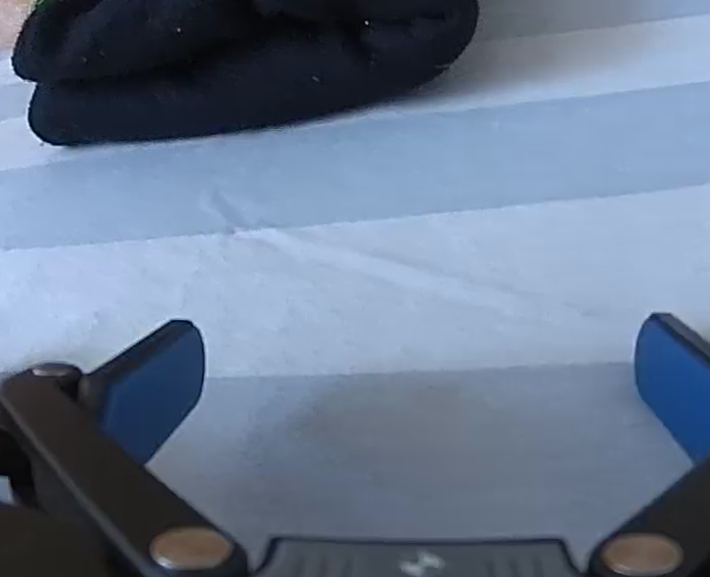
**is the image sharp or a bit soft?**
It's a bit soft, with fine detail smeared, but the main shapes are still clear.

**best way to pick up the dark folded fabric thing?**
Pinch the folded layers together and lift gently.

**Please compare the garment at (259,2) and the sheet at (638,188) and say which is nearer to the camera.**
The sheet

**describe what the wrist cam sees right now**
A dark, folded fabric item sits at the top left on a pale striped cloth surface. The open gripper, with blue pads on its fingers, is at the bottom of the view. Nothing is between the fingers except the cloth behind them.

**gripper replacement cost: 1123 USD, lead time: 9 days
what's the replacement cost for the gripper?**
1123 USD

